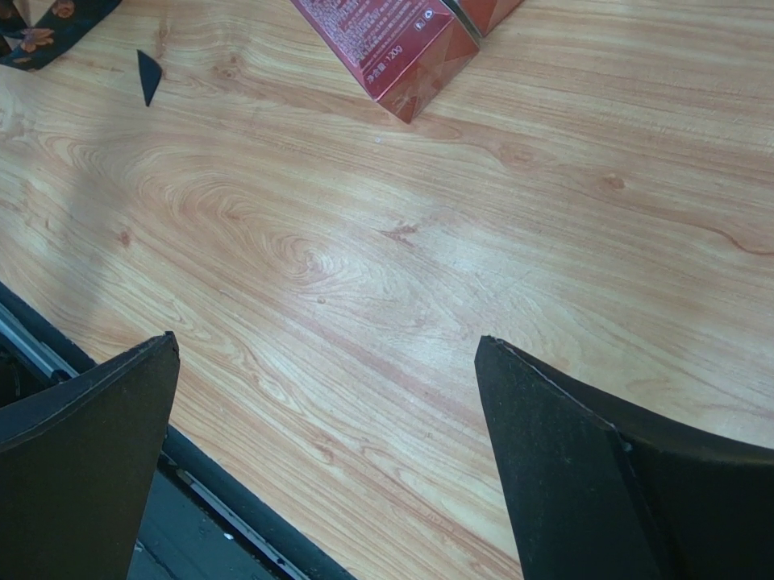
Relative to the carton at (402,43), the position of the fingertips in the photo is lower.
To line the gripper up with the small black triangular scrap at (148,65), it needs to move 151 mm left.
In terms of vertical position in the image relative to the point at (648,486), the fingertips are further up.
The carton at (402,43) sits 186 mm from the gripper's fingertips.
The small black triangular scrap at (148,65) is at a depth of 440 mm.
